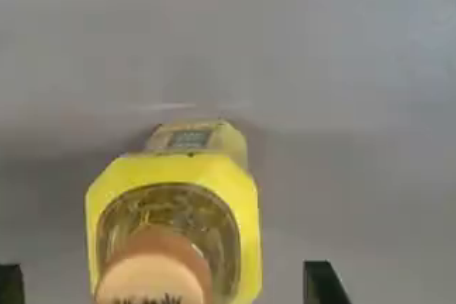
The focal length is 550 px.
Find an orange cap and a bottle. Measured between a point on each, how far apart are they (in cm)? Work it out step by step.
Orange cap: at (154, 290), depth ≈ 13.2 cm
Bottle: at (172, 209), depth ≈ 16.3 cm
Offset in the image plane ≈ 1.3 cm
Depth offset = 16.3 - 13.2 = 3.1 cm
Total distance = sqrt(offset in the image plane^2 + depth offset^2) = sqrt(1.3^2 + 3.1^2) = 3.4 cm
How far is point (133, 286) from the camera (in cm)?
13.3
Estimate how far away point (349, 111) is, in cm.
33.9
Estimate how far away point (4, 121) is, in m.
0.348
